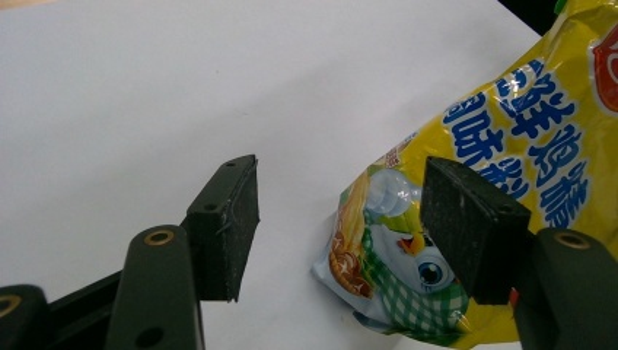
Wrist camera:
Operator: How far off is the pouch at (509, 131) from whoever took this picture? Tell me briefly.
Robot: I'd estimate 13.4 cm.
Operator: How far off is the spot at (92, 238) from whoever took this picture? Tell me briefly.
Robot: I'd estimate 18.0 cm.
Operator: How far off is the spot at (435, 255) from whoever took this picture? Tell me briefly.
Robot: I'd estimate 13.8 cm.
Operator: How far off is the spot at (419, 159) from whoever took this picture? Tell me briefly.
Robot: I'd estimate 15.5 cm.
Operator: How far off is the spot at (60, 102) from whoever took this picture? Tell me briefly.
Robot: I'd estimate 21.2 cm.
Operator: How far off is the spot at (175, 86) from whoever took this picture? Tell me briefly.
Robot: I'd estimate 24.7 cm.
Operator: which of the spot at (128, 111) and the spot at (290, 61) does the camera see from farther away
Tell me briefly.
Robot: It would be the spot at (290, 61).
